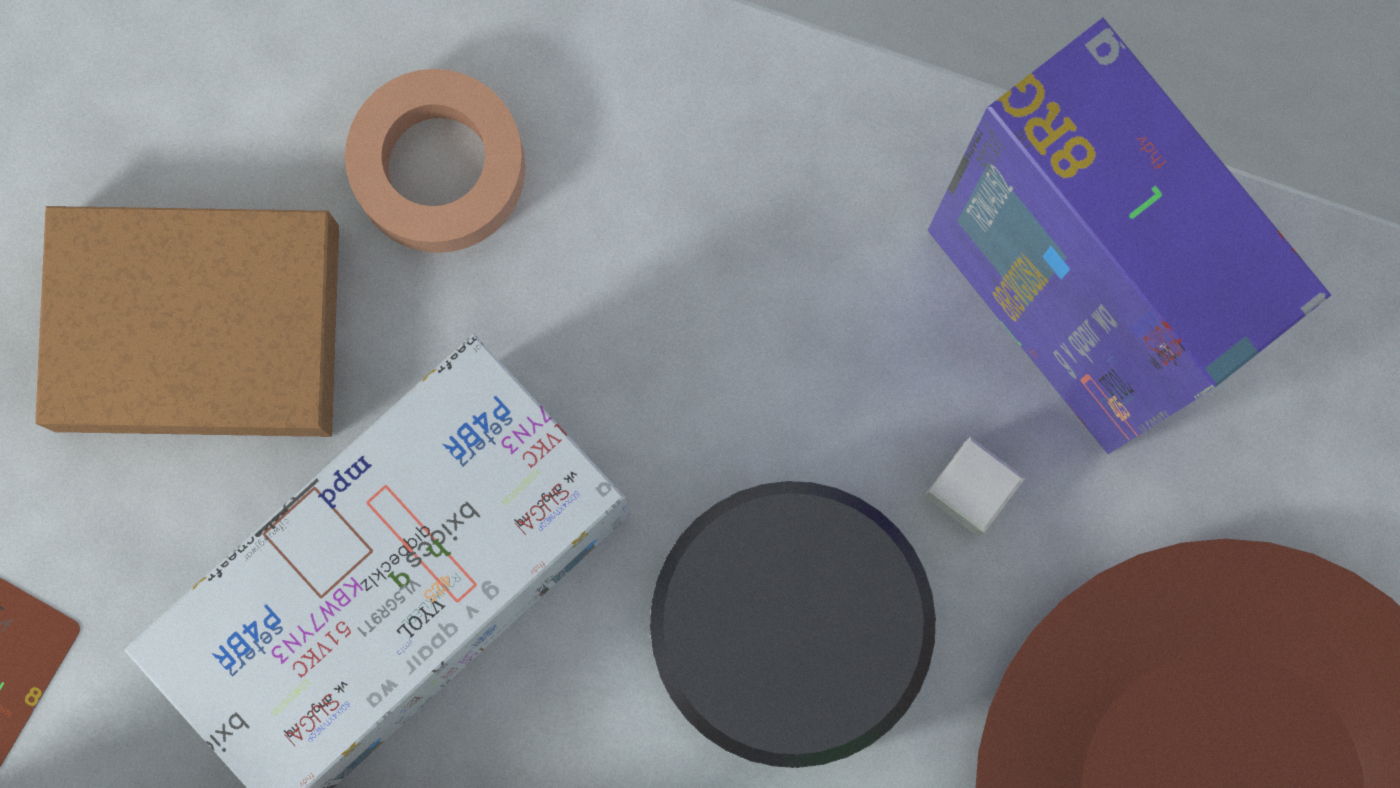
The distance between the camera and point (393, 178) comes out to 82.8 cm.
The distance between the camera and the box near (188, 321) comes out to 79.6 cm.
The distance between the camera and point (243, 555) comes out to 74.6 cm.
The distance between the camera and the can near (792, 624) comes out to 77.7 cm.
The distance between the camera and point (950, 511) comes out to 80.5 cm.
